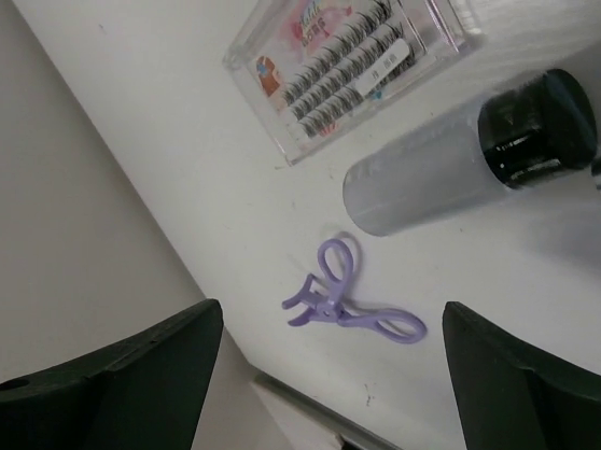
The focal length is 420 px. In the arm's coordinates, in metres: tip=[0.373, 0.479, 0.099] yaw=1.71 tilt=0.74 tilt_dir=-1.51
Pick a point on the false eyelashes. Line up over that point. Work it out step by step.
False eyelashes: pixel (354, 70)
Spot straight below the gripper: (448, 208)
Offset right in the picture ≈ -0.053 m
Offset up in the picture ≈ 0.046 m
Picture right, in the arm's axes = (cos(yaw), sin(yaw)) = (cos(1.71), sin(1.71)) = (-0.139, 0.990)
Picture up, in the arm's axes = (-sin(yaw), cos(yaw)) = (-0.990, -0.139)
Move = offset right · picture right + offset up · picture up = -0.053 · (-0.139, 0.990) + 0.046 · (-0.990, -0.139) = (-0.038, -0.059) m
Target = tip + move = (0.373, 0.479) + (-0.038, -0.059) = (0.335, 0.420) m
Length of the move = √((-0.038)² + (-0.059)²) = 0.070 m
Lined up before moving (within 0.02 m)? 0.070 ≥ 0.02, so no
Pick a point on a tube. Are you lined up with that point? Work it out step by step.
Tube: pixel (446, 178)
Spot straight below the gripper: (448, 208)
Offset right in the picture ≈ 0.011 m
Offset up in the picture ≈ 0.038 m
Picture right, in the arm's axes = (cos(yaw), sin(yaw)) = (cos(1.71), sin(1.71)) = (-0.139, 0.990)
Picture up, in the arm's axes = (-sin(yaw), cos(yaw)) = (-0.990, -0.139)
Move = offset right · picture right + offset up · picture up = 0.011 · (-0.139, 0.990) + 0.038 · (-0.990, -0.139) = (-0.039, 0.006) m
Target = tip + move = (0.373, 0.479) + (-0.039, 0.006) = (0.334, 0.485) m
Length of the move = √((-0.039)² + 0.006²) = 0.039 m
Lined up (within 0.02 m)? 0.039 ≥ 0.02, so no
